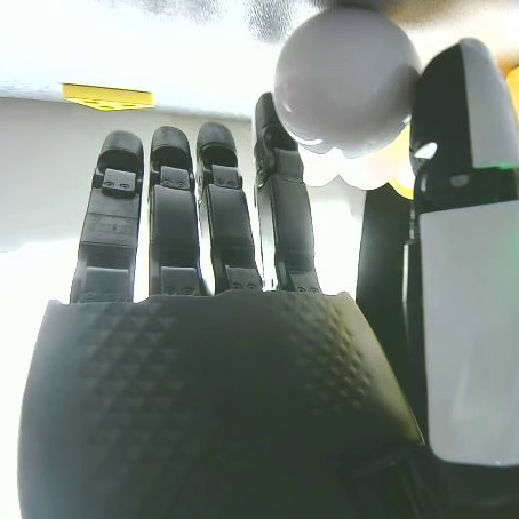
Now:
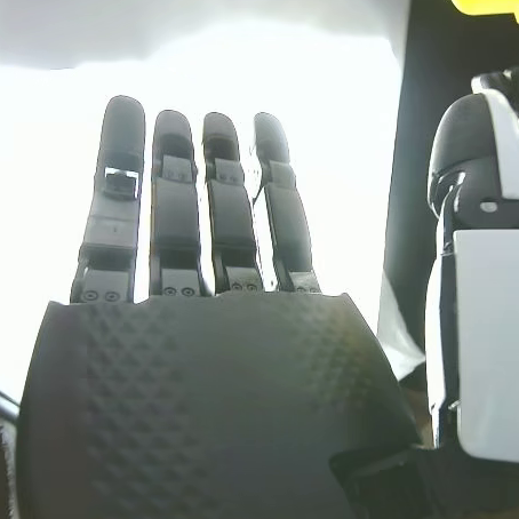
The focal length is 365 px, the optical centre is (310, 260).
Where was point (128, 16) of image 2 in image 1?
[83, 201]
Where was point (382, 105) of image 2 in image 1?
[344, 257]
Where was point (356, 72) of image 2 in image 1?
[316, 230]
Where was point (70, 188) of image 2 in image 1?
[5, 360]
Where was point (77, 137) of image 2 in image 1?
[18, 312]
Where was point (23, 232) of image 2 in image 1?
out of view
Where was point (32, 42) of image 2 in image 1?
out of view
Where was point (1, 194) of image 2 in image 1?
out of view
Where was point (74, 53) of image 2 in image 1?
[24, 236]
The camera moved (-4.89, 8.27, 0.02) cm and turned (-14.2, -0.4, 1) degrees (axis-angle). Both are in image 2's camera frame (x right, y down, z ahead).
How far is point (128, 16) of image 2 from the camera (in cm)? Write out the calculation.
Match in image 1: (83, 201)
Lens distortion: too large to triangulate
Estimated depth ≈ 30.1 cm
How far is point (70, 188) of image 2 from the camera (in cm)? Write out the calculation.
Match in image 1: (5, 360)
Lens distortion: too large to triangulate
Estimated depth ≈ 32.9 cm
